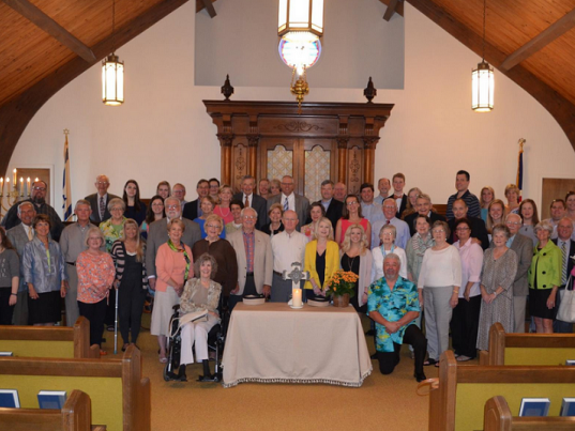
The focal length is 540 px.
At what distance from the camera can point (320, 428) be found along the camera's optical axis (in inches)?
160

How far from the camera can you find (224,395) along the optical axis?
4739mm

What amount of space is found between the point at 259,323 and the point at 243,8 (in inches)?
301

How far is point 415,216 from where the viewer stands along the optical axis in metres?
6.59

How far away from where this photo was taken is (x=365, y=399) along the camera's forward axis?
4.68 metres

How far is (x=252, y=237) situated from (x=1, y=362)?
10.7 feet

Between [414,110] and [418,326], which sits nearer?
[418,326]

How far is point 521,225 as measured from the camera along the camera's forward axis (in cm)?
607

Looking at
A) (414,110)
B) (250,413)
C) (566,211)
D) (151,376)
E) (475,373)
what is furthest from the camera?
(414,110)

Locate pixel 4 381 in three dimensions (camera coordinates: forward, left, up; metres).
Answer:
(2.81, 1.47, -0.86)

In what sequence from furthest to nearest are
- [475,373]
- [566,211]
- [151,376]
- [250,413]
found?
[566,211]
[151,376]
[250,413]
[475,373]

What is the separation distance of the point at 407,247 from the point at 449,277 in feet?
2.16

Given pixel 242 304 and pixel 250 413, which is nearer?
pixel 250 413

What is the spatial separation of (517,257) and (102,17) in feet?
24.6

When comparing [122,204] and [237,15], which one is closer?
[122,204]

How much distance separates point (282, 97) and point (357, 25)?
7.28ft

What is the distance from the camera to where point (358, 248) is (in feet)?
18.9

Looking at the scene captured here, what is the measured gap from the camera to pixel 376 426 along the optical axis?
162 inches

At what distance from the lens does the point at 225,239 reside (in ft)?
19.0

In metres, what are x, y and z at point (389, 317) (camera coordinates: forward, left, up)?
(5.35, -1.02, -1.02)

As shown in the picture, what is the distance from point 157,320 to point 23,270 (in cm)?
149

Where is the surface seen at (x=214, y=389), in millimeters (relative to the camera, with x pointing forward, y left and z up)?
(4878, 660, -1585)

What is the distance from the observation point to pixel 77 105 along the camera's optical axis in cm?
1014
